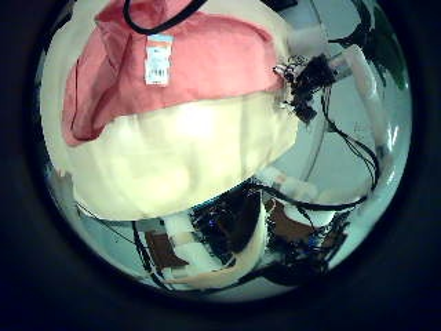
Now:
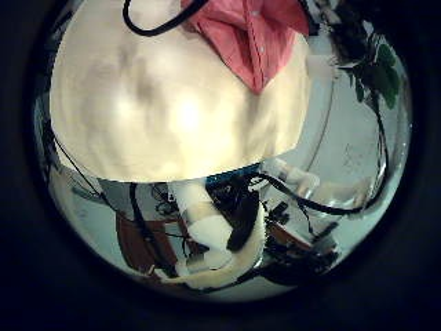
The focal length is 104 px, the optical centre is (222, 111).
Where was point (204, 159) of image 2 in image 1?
[174, 200]
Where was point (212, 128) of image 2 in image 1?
[166, 181]
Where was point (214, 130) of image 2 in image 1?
[168, 181]
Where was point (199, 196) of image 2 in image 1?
[179, 227]
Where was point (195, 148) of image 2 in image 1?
[159, 196]
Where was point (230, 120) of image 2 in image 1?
[182, 168]
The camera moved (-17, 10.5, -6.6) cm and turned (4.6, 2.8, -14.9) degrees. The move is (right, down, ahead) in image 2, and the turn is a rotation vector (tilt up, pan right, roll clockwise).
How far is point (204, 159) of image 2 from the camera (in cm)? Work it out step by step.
Same point in image 1: (174, 200)
Lens distortion: too large to triangulate
Estimated depth ≈ 26.5 cm
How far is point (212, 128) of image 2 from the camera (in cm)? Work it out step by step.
Same point in image 1: (166, 181)
Lens distortion: too large to triangulate
Estimated depth ≈ 25.7 cm
